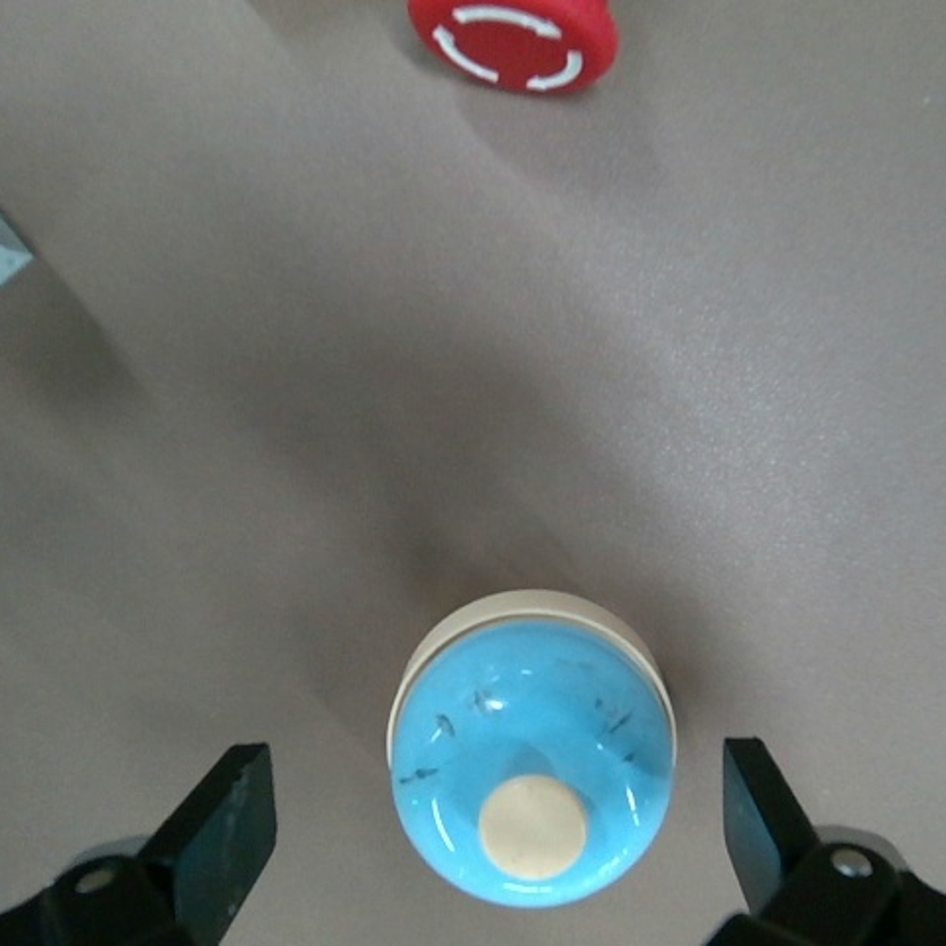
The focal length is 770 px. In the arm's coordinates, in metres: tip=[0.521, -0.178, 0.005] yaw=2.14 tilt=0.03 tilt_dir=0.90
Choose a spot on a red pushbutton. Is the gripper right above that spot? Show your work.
Red pushbutton: pixel (519, 44)
Spot straight below the gripper: (497, 753)
Error right in the image ≈ 0.007 m
Error up in the image ≈ 0.140 m
Image right, in the arm's axes = (cos(yaw), sin(yaw)) = (cos(2.14), sin(2.14)) = (-0.539, 0.842)
Image up, in the arm's axes = (-sin(yaw), cos(yaw)) = (-0.842, -0.539)
Move = error right · image right + error up · image up = 0.007 · (-0.539, 0.842) + 0.140 · (-0.842, -0.539) = (-0.122, -0.070) m
New position = tip + move = (0.521, -0.178) + (-0.122, -0.070) = (0.399, -0.248) m
Distance to move = √((-0.122)² + (-0.070)²) = 0.141 m
Lined up (within 0.02 m)? 0.141 ≥ 0.02, so no
